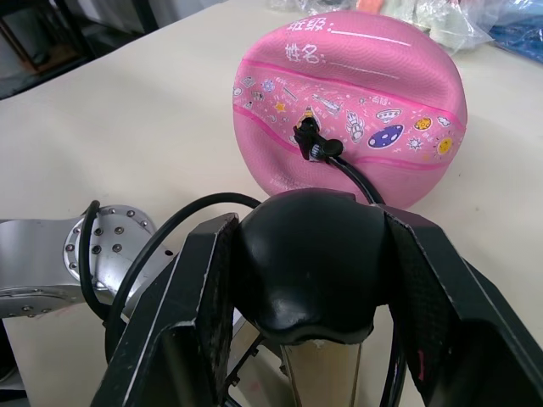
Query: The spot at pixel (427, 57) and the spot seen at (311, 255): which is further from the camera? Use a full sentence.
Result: Measured from the camera, the farther of the spot at pixel (427, 57) and the spot seen at (311, 255) is the spot at pixel (427, 57).
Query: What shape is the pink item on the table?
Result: Roundish, with curved edges
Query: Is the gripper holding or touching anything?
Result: I can't tell for sure, because the black gripper parts hide whatever may be between them.
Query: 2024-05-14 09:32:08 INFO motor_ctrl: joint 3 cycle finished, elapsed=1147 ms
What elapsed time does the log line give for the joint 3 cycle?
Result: The log line gives an elapsed time of 1147 ms.
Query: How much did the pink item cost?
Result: Can't tell from the photo
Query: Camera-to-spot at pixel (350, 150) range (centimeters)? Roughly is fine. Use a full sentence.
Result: The estimated depth of the spot at pixel (350, 150) from the camera is 24 cm.
